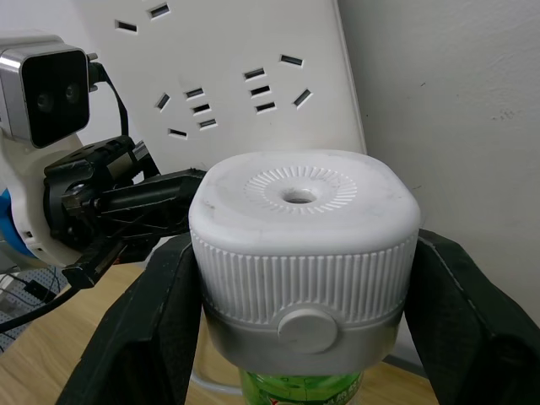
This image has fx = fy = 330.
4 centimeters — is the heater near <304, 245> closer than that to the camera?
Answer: no
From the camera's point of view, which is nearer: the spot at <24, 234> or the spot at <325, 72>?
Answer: the spot at <325, 72>
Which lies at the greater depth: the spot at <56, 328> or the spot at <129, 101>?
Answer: the spot at <56, 328>
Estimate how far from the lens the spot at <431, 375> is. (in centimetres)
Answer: approx. 7.2 centimeters
